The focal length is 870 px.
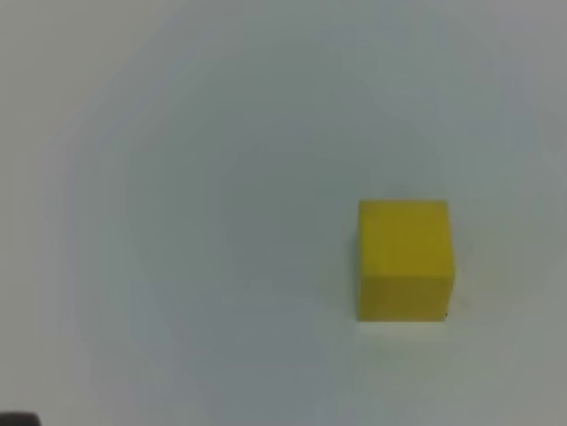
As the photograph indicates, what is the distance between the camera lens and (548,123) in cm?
45.6

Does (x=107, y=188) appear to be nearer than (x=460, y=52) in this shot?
Yes

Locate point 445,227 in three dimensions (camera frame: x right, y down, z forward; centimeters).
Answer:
(6.8, 0.6, 36.9)

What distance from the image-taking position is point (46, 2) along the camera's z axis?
0.514 meters

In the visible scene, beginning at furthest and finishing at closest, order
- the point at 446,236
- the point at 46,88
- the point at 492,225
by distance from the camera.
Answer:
the point at 46,88 → the point at 492,225 → the point at 446,236

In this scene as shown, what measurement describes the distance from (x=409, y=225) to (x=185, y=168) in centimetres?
12.9

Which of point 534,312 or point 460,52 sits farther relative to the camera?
point 460,52

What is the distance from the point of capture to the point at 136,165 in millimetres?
444

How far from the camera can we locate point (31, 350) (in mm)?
386

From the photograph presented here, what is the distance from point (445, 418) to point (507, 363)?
39 mm

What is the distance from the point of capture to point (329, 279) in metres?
0.404

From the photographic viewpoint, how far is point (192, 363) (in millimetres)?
381

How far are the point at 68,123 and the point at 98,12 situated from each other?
8.3 centimetres

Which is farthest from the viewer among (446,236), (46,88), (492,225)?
(46,88)

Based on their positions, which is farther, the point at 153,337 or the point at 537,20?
the point at 537,20

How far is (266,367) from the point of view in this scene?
37.9cm

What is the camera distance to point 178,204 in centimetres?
43.0

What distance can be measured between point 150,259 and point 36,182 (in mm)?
75

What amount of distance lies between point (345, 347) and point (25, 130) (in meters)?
0.203

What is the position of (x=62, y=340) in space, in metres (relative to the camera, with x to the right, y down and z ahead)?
(-0.096, 0.056, 0.389)

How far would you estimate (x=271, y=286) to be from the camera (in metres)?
0.402

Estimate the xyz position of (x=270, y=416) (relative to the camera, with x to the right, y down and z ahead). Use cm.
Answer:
(-0.5, 8.5, 36.6)

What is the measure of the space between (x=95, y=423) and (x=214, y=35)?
0.760 ft
